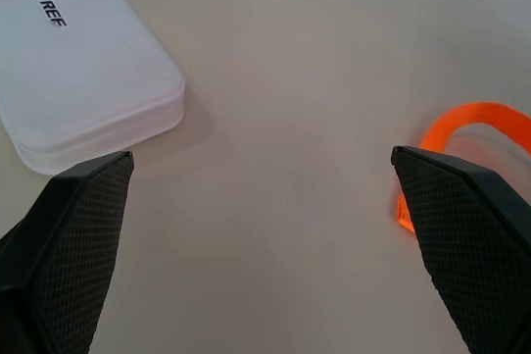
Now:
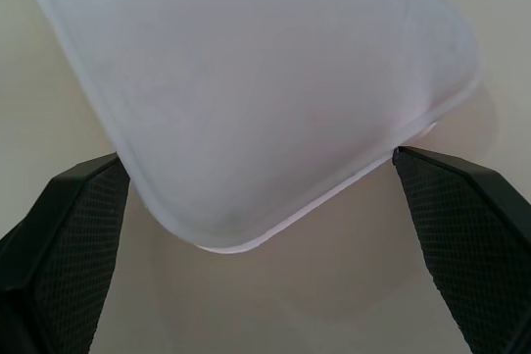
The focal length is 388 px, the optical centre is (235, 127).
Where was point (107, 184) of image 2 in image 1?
on the gripper
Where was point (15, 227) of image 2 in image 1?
on the gripper
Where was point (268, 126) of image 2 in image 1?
hidden
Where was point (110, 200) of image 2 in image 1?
on the gripper
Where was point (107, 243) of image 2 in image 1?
on the gripper
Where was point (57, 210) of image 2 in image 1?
on the gripper
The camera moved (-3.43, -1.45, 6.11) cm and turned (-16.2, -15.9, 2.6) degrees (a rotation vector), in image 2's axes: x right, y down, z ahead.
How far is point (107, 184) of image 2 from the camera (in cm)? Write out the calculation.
Same point in image 1: it moves with the camera, so can't triangulate
Depth ≈ 8.0 cm
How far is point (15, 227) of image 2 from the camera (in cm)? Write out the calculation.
Same point in image 1: it moves with the camera, so can't triangulate
Depth ≈ 6.2 cm
